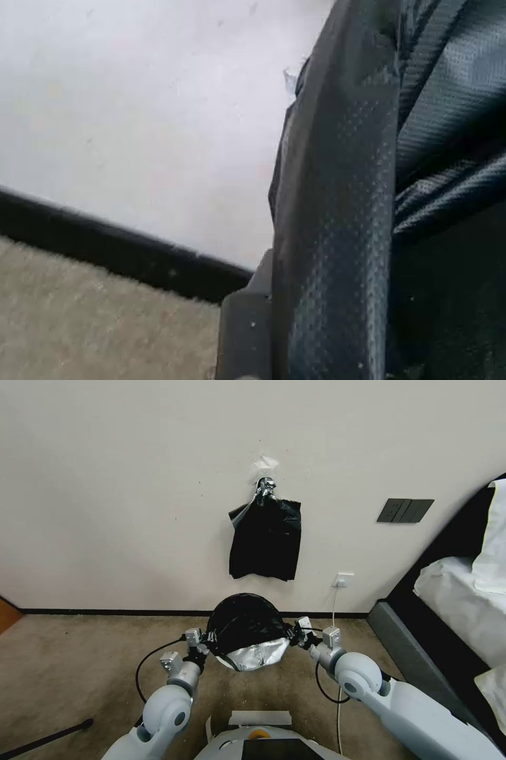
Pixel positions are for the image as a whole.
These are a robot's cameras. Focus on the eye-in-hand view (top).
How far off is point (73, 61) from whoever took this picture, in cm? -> 48 centimeters.
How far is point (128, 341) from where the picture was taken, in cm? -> 56 centimeters.
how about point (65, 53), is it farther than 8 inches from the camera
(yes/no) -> Yes.
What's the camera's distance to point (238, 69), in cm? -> 48 centimeters.
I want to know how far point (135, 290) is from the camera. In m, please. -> 0.60 meters.
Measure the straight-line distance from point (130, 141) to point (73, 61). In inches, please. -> 3 inches.
